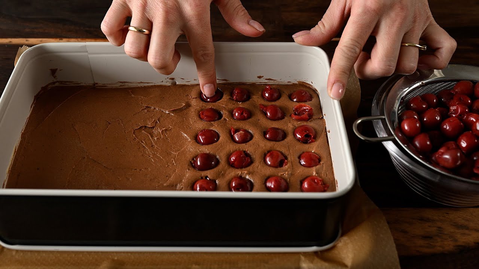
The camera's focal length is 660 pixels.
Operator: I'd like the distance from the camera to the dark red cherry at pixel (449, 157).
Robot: 49.0cm
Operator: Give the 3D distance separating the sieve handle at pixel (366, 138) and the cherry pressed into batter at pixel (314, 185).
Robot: 5.4cm
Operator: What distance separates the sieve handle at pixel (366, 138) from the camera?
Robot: 49.6cm
